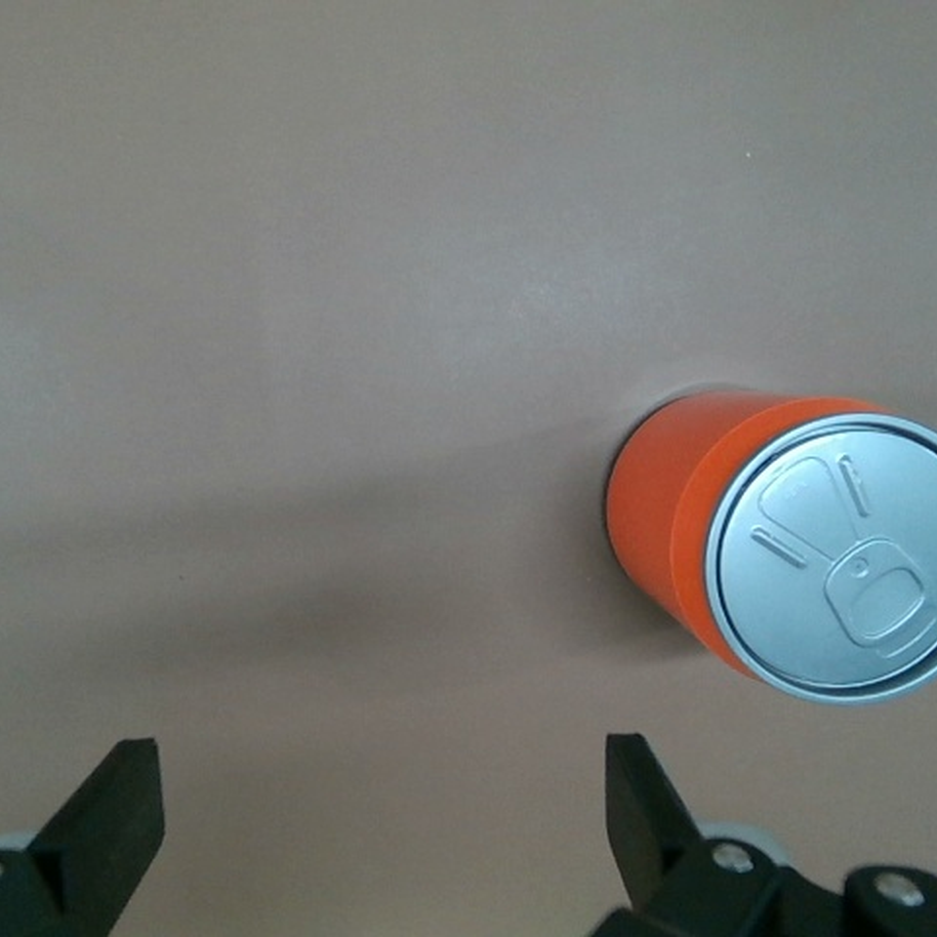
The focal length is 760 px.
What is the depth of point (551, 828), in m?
0.658
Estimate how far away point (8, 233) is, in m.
0.587
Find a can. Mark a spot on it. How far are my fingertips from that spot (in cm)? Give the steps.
Where the fingertips would meet: pixel (384, 746), depth ≈ 16.4 cm
Can: pixel (816, 535), depth ≈ 41.9 cm
Ahead = object depth − fingertip depth = 41.9 − 16.4 = 25.5 cm
Right of the fingertips ≈ 22.4 cm
Down from the fingertips ≈ -2.4 cm
Straight-line distance = √(ahead² + right² + down²) = √(25.5² + 22.4² + (-2.4)²) = 34.0 cm
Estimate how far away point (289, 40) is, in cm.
56.8
